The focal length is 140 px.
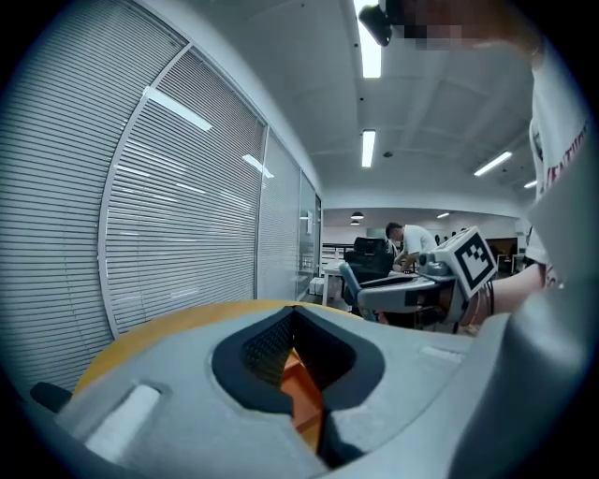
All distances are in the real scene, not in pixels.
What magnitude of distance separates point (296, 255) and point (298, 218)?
2.025 feet

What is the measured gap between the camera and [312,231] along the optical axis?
10.496 feet

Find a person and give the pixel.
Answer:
[409, 244]

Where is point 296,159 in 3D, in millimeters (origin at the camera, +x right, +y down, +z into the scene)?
(-11, -1291, 2150)

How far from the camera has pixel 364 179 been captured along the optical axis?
385.5 cm

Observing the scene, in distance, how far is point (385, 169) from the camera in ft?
11.76

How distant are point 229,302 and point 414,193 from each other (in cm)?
489.9

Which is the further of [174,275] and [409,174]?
[409,174]

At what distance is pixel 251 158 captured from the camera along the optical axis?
1.17 metres

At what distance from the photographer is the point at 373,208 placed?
386.8 cm

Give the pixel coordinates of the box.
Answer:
(302, 404)

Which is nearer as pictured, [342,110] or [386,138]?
[342,110]

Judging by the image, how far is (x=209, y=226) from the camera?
0.82 meters

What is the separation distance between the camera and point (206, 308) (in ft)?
1.99

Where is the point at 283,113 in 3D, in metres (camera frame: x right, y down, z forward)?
(-0.203, -1.841, 1.689)

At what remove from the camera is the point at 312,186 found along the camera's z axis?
3158 mm

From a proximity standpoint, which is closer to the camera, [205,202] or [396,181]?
[205,202]

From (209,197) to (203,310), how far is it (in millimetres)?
667

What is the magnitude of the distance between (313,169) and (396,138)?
7.344 ft
